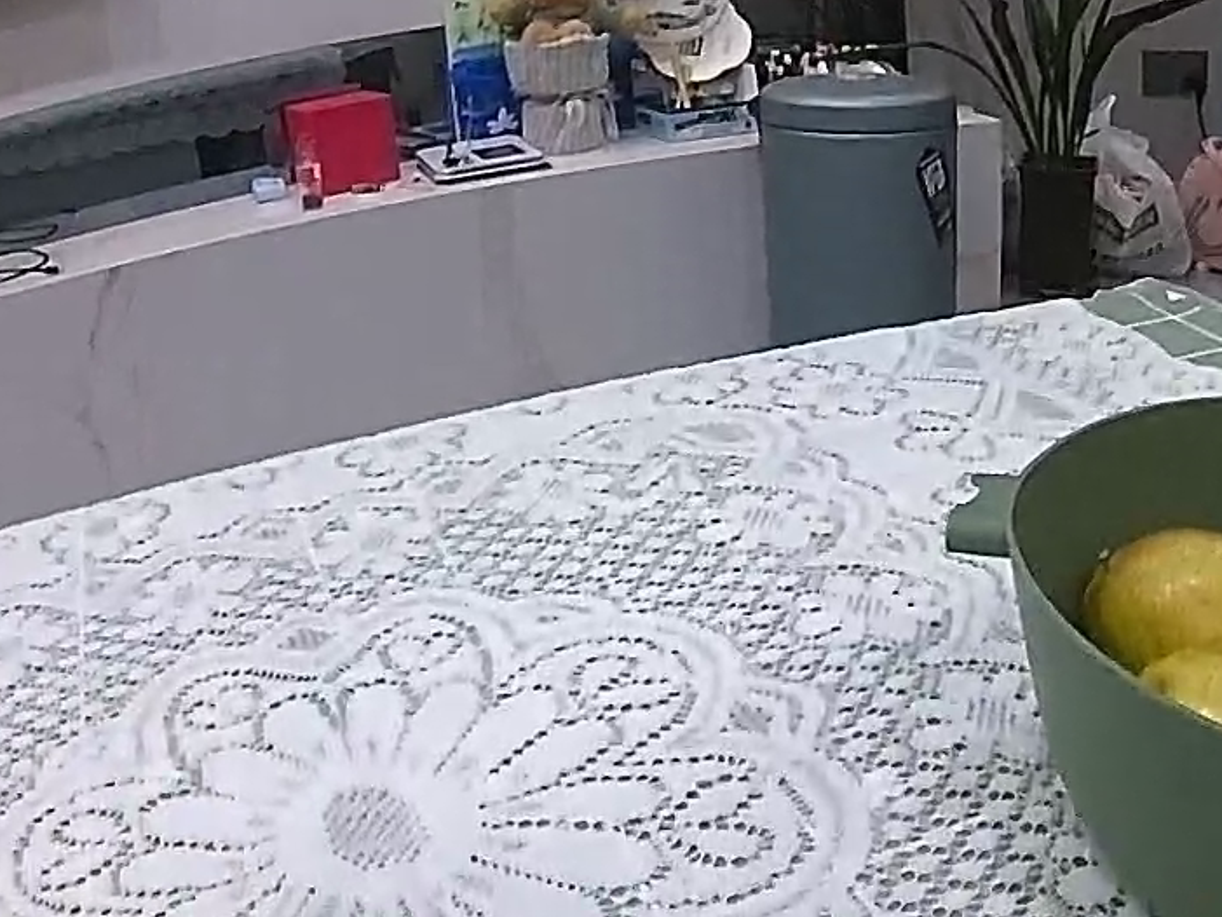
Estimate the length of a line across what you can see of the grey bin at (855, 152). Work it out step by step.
Physical span ≈ 23.8 cm
Edge pixels: (766, 211), (955, 202)
Span in the image = √((955 - 766)² + (211 - 202)²) = 189 px
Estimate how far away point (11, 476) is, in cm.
149.1
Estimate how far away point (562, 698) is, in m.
0.401
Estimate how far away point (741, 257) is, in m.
1.716
